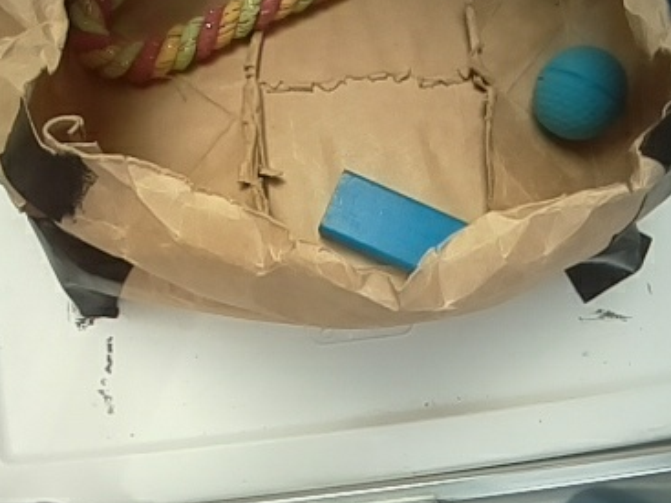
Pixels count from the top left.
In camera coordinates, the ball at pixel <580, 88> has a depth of 26.9cm.
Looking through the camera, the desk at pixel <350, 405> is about 27.4cm away.
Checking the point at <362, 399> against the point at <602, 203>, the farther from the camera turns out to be the point at <362, 399>.
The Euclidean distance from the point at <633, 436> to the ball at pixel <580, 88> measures 15.9cm.
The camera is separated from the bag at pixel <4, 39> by 19.7cm.
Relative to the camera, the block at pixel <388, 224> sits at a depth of 27.6cm.
